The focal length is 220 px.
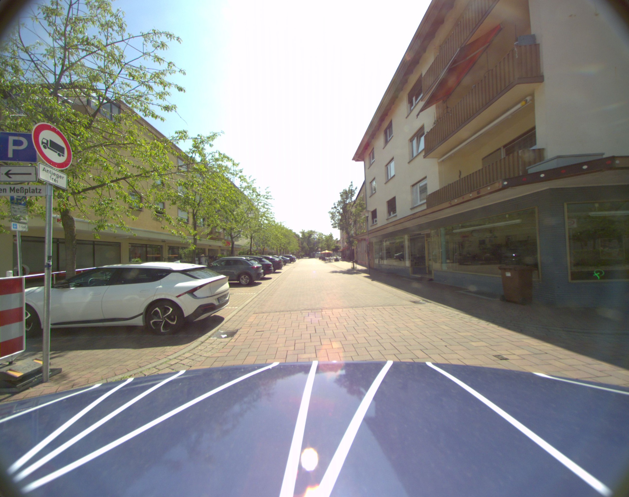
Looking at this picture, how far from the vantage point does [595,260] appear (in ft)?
29.8

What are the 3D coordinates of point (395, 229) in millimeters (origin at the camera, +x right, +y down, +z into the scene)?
(5385, -1402, 14826)

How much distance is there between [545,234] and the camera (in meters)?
5.97

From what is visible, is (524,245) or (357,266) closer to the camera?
(524,245)

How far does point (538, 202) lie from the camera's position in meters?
6.09

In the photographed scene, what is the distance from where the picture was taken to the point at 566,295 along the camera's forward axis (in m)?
5.75

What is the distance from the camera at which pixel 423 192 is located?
12712 mm

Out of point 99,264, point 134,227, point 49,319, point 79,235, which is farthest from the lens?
point 134,227

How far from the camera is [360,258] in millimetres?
31689

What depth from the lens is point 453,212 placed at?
852cm

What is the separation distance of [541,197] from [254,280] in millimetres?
11637

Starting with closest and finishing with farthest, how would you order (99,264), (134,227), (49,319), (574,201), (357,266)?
(49,319)
(574,201)
(99,264)
(134,227)
(357,266)

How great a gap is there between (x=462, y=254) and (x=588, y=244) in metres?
4.96

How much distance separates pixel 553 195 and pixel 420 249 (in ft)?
55.9

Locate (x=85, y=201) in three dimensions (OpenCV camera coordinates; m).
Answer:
(-8.56, -1.83, 8.23)

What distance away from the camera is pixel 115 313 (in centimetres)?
458

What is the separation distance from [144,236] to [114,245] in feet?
7.63

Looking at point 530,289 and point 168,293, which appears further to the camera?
point 530,289

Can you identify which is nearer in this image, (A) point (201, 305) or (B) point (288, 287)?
(A) point (201, 305)

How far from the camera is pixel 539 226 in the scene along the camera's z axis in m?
6.11

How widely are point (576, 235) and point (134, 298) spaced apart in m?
16.7

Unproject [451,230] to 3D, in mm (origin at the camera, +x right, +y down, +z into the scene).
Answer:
(6942, -1039, 11344)

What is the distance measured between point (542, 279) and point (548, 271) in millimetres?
252
